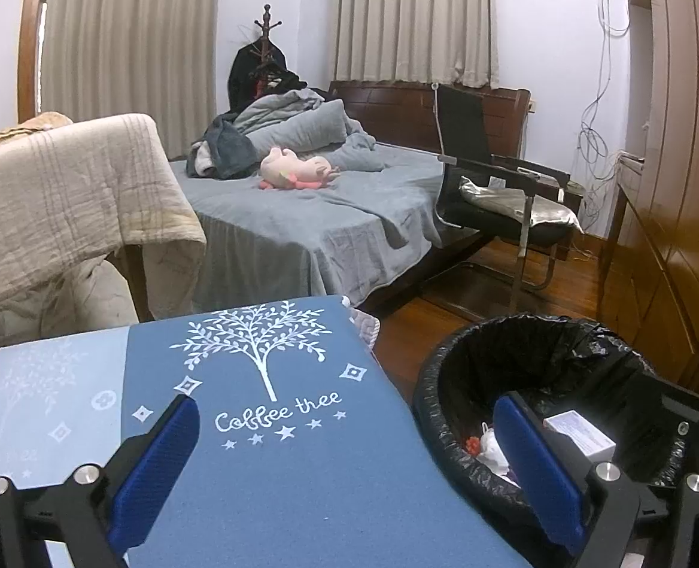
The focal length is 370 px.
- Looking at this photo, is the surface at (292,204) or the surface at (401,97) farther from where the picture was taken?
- The surface at (401,97)
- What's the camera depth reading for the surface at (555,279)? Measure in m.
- Roughly 1.86 meters
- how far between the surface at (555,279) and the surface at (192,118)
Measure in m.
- Roughly 2.83 meters
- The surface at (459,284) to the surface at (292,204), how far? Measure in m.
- Roughly 0.94 meters
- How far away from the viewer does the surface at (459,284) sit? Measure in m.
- Roughly 1.70 meters
